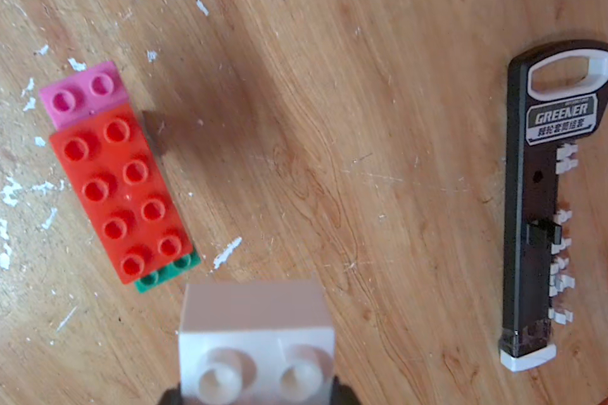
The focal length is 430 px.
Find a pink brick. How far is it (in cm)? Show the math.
Location: (91, 92)
Edges: (46, 111), (121, 79)
Span in pixels = sqrt((121 - 46)^2 + (111 - 79)^2) = 82 px
True span ≈ 3.1 cm
Distance from the camera = focal length * true span / span in pixels = 430 * 3.1 / 82 = 16.3 cm
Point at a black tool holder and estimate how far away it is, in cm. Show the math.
Location: (551, 118)
Edges: (532, 367), (562, 42)
Span in pixels = sqrt((562 - 532)^2 + (367 - 42)^2) = 326 px
True span ≈ 27.3 cm
Distance from the camera = focal length * true span / span in pixels = 430 * 27.3 / 326 = 36.0 cm
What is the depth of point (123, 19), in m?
0.261
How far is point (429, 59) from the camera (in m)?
0.321
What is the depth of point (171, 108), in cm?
27.9
